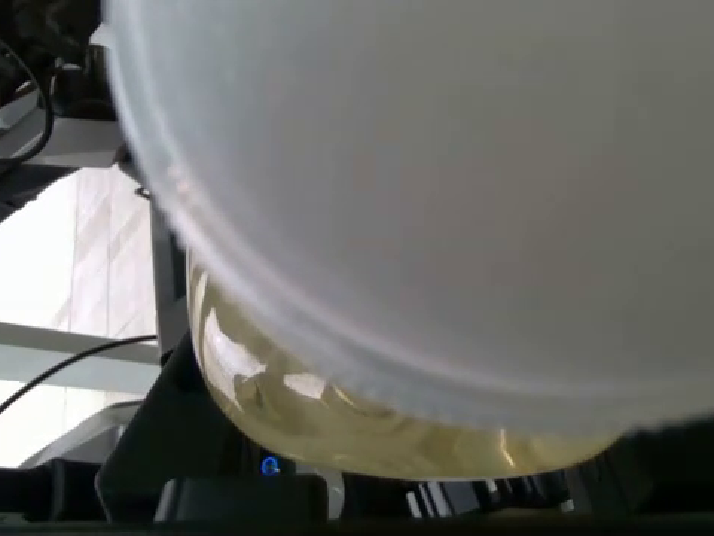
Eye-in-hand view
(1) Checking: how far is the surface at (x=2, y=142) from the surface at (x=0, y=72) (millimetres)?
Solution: 68
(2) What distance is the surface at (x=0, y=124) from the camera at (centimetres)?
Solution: 41.7
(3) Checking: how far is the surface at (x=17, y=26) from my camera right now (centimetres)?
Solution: 36.6
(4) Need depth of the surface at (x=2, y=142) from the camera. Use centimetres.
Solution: 42.3
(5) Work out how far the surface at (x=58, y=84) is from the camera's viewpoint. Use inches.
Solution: 15.8
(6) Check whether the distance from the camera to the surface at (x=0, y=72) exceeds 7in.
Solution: yes
